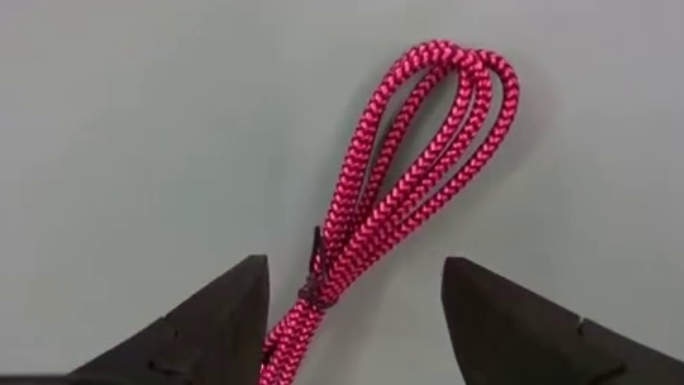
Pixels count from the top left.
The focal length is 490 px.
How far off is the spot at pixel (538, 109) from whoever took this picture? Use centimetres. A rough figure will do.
16 centimetres
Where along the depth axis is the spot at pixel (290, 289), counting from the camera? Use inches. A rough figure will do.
7 inches
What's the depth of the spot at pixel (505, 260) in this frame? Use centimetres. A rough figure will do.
17 centimetres
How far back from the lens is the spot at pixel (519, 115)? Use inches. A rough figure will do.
6 inches
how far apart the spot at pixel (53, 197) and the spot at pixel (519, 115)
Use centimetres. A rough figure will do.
16 centimetres
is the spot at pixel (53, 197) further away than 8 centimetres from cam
yep
